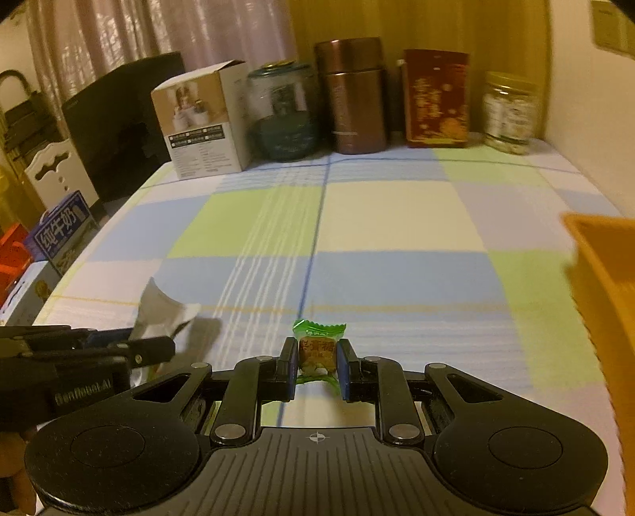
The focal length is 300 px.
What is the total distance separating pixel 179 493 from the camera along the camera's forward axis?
0.037 meters

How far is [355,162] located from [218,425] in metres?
0.436

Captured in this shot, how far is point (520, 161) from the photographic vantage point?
38.5cm

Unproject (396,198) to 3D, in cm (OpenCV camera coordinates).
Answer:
(9.6, -9.3, 34.4)

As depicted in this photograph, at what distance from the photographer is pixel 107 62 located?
990mm

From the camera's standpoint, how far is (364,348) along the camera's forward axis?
0.208 metres

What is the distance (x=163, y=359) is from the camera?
0.571 feet

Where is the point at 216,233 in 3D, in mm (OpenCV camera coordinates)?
(-122, -51, 346)

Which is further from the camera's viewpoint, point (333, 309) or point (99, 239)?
point (99, 239)

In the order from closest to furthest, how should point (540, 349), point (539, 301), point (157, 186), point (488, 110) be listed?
point (540, 349) < point (539, 301) < point (488, 110) < point (157, 186)

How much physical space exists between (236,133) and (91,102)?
55.0 centimetres

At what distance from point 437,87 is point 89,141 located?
2.945 feet

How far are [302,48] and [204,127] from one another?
226 millimetres

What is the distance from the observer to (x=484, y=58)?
1.231ft

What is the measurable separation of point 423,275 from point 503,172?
10.55 inches

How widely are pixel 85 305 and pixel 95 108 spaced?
0.636 m

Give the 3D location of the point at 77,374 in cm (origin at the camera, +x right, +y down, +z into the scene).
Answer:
(-10.6, 4.4, 9.4)

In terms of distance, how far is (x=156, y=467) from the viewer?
1.64 inches

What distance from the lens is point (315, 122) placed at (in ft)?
1.443

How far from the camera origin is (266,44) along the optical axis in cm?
101.3

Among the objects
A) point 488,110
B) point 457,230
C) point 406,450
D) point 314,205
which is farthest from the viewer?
point 488,110

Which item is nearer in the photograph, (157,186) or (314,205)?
(314,205)

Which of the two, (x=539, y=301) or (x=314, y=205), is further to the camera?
(x=314, y=205)
